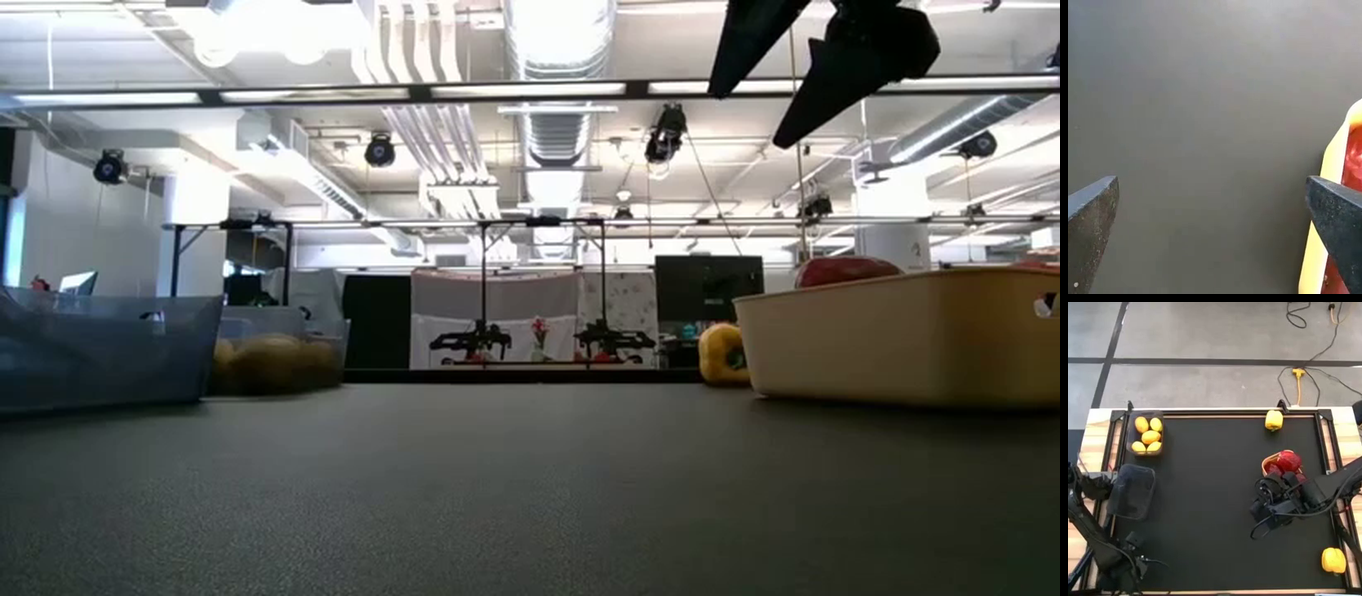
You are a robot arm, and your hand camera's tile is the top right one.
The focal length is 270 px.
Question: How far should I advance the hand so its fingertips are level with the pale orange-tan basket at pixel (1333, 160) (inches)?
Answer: Around 4 in.

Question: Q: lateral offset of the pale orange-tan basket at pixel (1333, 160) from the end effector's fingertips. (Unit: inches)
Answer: Right 4 in.

